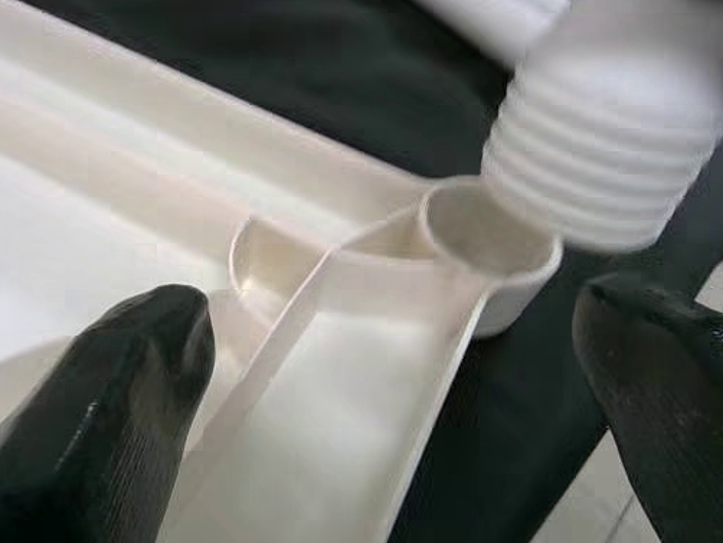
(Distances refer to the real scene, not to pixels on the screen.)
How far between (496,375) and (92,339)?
0.605 feet

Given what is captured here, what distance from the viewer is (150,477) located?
7.4cm

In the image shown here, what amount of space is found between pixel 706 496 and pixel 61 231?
23.2 cm

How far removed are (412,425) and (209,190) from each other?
127 millimetres

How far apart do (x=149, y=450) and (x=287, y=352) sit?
13.0cm

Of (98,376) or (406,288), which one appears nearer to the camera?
(98,376)

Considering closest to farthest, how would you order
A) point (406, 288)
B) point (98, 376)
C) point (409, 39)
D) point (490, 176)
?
1. point (98, 376)
2. point (490, 176)
3. point (406, 288)
4. point (409, 39)

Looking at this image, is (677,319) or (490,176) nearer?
(677,319)

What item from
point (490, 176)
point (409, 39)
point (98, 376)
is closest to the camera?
point (98, 376)

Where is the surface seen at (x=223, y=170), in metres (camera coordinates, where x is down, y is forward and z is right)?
(-0.043, 0.252, -0.059)

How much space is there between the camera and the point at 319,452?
186 mm

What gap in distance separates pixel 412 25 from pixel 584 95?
0.281 meters

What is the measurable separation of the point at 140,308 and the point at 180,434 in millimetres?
20

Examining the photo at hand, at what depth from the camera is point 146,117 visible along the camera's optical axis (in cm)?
25.7

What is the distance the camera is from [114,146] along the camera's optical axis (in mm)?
251

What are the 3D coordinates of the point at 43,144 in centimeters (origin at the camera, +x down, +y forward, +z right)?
(-5.5, 25.2, -13.8)

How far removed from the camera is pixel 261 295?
21.9cm

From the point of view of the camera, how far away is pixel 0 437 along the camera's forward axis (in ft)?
0.199

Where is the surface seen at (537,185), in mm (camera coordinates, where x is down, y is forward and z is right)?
(-22, 149, 44)

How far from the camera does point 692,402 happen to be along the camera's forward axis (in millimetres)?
73

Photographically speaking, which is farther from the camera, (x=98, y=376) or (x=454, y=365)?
(x=454, y=365)

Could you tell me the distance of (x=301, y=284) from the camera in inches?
8.45

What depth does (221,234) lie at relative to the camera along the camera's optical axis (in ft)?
0.769
